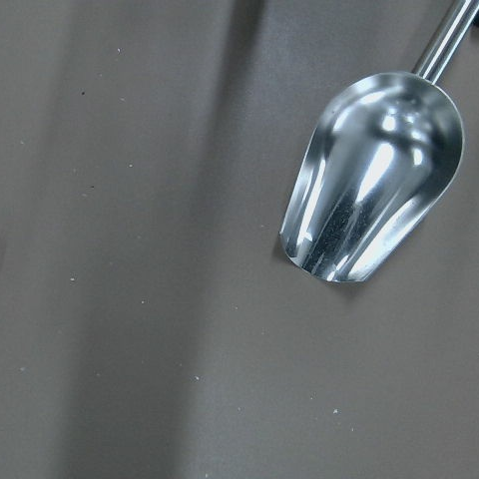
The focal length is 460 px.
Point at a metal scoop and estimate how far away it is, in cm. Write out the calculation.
Position in the image: (373, 195)
Edges: (339, 92), (452, 182)
Size in pixels = √((452 − 339)² + (182 − 92)²) = 144 px
True size ≈ 9.7 cm
Depth = focal length × true size ÷ size in pixels = 460 × 9.7 ÷ 144 = 31.0 cm
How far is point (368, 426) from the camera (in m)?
0.34
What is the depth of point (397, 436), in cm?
33.4
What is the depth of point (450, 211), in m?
0.34
